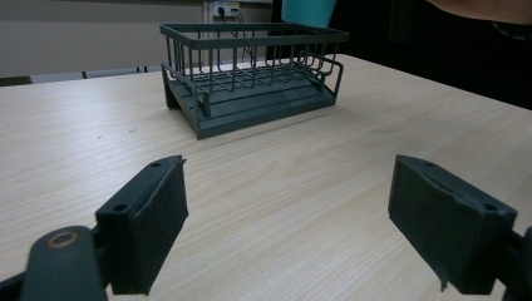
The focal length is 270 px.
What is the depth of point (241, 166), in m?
0.265
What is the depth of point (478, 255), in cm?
6.7
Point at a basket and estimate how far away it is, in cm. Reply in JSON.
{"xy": [245, 74], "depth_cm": 40.5}
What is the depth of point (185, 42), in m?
0.263
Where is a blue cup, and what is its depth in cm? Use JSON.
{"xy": [309, 13], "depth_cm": 32.4}
